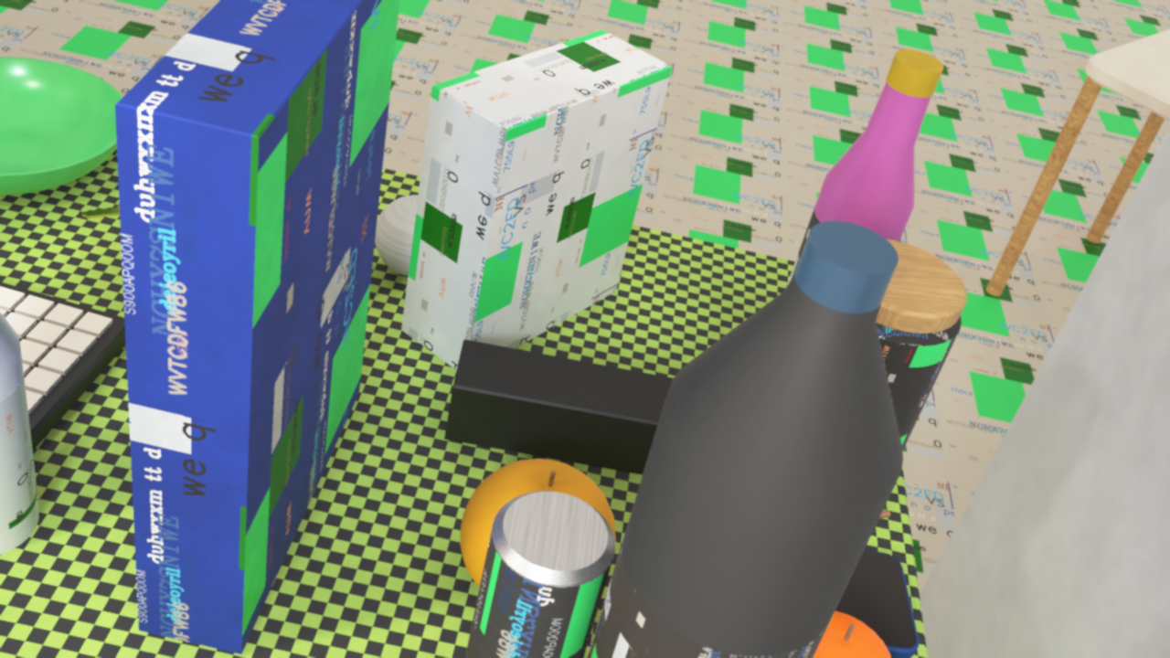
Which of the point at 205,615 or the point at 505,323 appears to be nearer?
the point at 205,615

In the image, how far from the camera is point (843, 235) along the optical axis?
0.406 metres

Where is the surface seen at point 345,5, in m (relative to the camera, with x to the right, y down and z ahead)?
(-0.102, -0.137, 0.525)

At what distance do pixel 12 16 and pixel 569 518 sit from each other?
225.0 centimetres

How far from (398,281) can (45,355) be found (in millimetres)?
239

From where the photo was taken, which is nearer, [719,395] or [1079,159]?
[719,395]

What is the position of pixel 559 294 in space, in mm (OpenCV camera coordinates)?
(-17, -23, 837)

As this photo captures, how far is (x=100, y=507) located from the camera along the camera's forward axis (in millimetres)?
656

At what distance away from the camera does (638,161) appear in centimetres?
82.5

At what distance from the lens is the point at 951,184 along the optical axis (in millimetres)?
2565

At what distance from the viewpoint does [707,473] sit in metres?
0.421

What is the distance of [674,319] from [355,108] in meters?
0.376

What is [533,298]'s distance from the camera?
811 millimetres

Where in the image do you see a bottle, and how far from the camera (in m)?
(764, 472), 0.413 m

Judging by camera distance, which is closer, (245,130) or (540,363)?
(245,130)

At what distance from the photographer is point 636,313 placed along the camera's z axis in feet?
2.908

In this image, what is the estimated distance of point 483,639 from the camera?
0.542 m

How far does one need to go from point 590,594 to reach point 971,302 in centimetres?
183.8
